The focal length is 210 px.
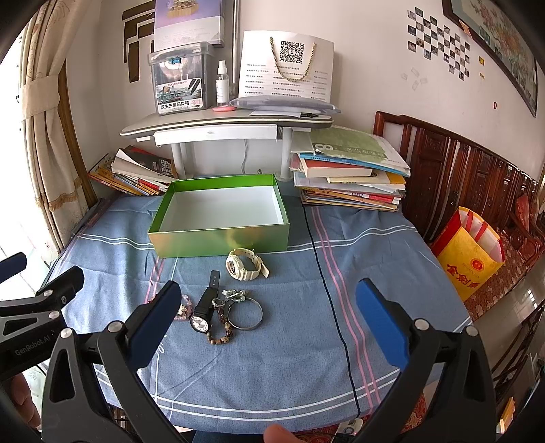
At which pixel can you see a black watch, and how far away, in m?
[204,307], 0.290 m

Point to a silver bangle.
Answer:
[245,314]

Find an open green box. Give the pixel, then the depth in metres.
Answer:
(218, 240), 0.382 metres

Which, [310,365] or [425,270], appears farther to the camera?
[425,270]

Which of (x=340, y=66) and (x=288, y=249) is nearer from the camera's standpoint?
(x=288, y=249)

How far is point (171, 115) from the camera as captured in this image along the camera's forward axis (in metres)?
0.428

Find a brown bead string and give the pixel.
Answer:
[223,332]

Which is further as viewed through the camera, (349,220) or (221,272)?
(349,220)

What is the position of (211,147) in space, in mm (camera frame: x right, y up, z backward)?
(-195, 248, -655)

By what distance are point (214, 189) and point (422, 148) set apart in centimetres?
79.6

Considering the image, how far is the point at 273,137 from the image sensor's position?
0.368 meters

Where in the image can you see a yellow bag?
(473, 252)

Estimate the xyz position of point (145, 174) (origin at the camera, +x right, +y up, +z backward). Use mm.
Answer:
(-351, 133, -511)

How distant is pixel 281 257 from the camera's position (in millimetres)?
413

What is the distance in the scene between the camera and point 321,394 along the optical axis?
0.210 metres

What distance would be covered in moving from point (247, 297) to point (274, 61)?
51.7 centimetres

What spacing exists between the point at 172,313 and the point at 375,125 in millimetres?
769

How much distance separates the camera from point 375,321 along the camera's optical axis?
3.24 inches

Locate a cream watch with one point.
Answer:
(244, 266)

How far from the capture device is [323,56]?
0.395 m

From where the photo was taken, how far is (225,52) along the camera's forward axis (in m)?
0.443

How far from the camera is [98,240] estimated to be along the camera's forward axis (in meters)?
0.420

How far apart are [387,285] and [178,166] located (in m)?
0.652
